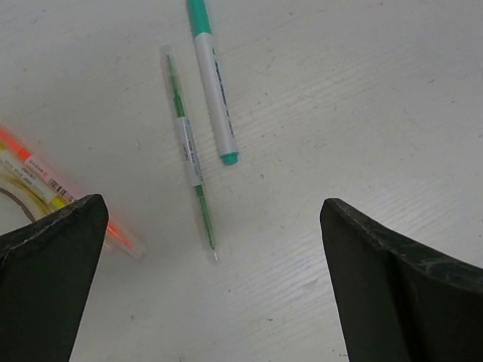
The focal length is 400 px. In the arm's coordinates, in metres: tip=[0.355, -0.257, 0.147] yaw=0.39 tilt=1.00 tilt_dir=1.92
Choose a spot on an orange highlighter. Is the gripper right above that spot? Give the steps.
Orange highlighter: pixel (35, 163)
Going straight down, the gripper lands at: (209, 206)
Error right in the image ≈ -0.120 m
Error up in the image ≈ 0.030 m
Image right, in the arm's axes = (cos(yaw), sin(yaw)) = (cos(0.39), sin(0.39)) = (0.925, 0.380)
Image up, in the arm's axes = (-sin(yaw), cos(yaw)) = (-0.380, 0.925)
Move = error right × image right + error up × image up = -0.120 × (0.925, 0.380) + 0.030 × (-0.380, 0.925) = (-0.122, -0.018) m
New position = tip + move = (0.355, -0.257) + (-0.122, -0.018) = (0.233, -0.275) m
Distance to move = √((-0.122)² + (-0.018)²) = 0.123 m
Lined up (within 0.02 m)? 0.123 ≥ 0.02, so no
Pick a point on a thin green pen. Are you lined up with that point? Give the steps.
Thin green pen: pixel (187, 143)
Going straight down, the gripper lands at: (209, 206)
Error right in the image ≈ -0.015 m
Error up in the image ≈ 0.044 m
Image right, in the arm's axes = (cos(yaw), sin(yaw)) = (cos(0.39), sin(0.39)) = (0.925, 0.380)
Image up, in the arm's axes = (-sin(yaw), cos(yaw)) = (-0.380, 0.925)
Move = error right × image right + error up × image up = -0.015 × (0.925, 0.380) + 0.044 × (-0.380, 0.925) = (-0.031, 0.035) m
New position = tip + move = (0.355, -0.257) + (-0.031, 0.035) = (0.324, -0.222) m
Distance to move = √((-0.031)² + 0.035²) = 0.047 m
Lined up (within 0.02 m)? 0.047 ≥ 0.02, so no
